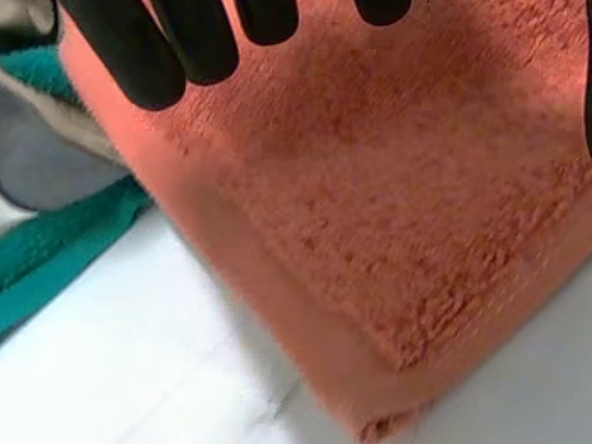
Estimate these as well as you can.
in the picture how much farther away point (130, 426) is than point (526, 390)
58 mm
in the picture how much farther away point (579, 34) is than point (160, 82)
21 mm
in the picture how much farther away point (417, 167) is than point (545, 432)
41 mm
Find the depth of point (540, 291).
121 mm
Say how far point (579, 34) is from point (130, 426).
143 mm
